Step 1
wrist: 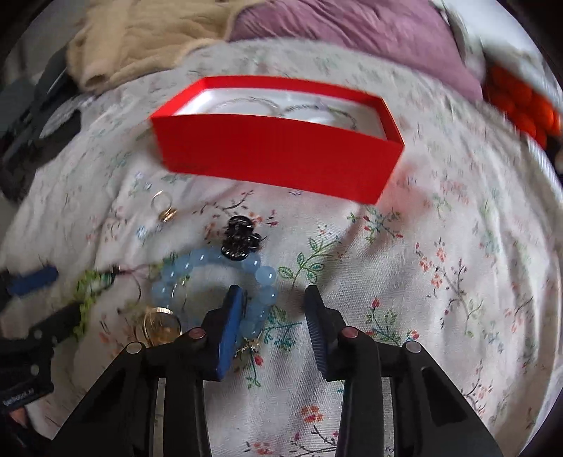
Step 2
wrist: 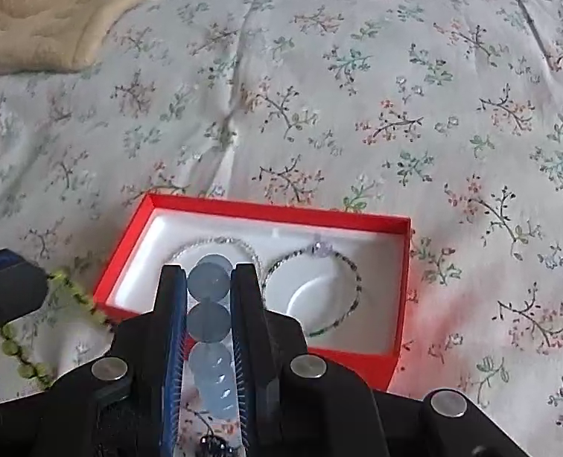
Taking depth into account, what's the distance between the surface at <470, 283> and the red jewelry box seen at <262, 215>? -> 15.1 cm
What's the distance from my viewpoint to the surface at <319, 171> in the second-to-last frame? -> 13.9 cm
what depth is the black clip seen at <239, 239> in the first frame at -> 12.9 cm
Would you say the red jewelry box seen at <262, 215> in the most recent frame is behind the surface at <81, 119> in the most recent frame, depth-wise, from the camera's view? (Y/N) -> N
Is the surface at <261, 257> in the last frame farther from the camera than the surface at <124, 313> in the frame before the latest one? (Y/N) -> Y
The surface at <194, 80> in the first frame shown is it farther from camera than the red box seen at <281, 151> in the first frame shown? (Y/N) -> Y
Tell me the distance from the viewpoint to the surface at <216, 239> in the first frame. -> 13.6 cm
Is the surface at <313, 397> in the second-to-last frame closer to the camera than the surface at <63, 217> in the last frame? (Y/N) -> Y
